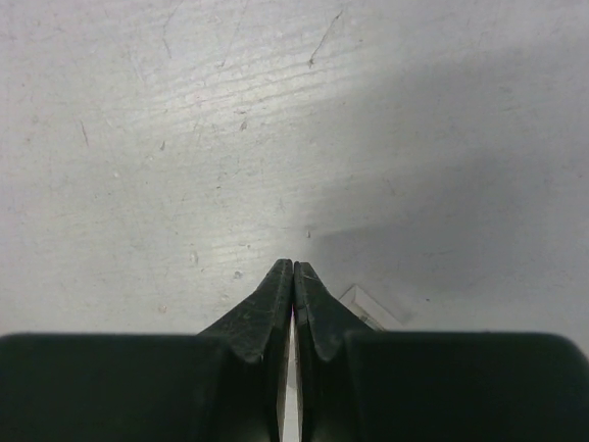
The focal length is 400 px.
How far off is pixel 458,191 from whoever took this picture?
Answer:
Approximately 15.6 cm.
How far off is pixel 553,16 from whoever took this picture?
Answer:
Approximately 13.5 cm.
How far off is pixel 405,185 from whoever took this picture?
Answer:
Approximately 15.9 cm.
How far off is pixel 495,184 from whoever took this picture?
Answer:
Approximately 15.3 cm.
